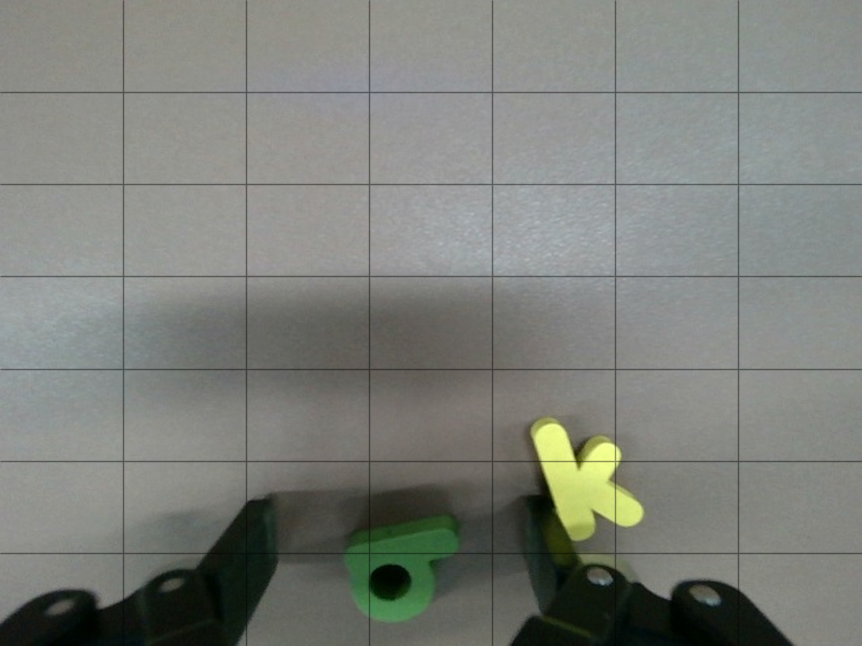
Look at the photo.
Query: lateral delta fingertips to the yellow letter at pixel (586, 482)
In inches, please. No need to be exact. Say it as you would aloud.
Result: Right: two inches
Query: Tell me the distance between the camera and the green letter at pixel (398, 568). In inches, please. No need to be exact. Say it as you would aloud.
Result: Six inches
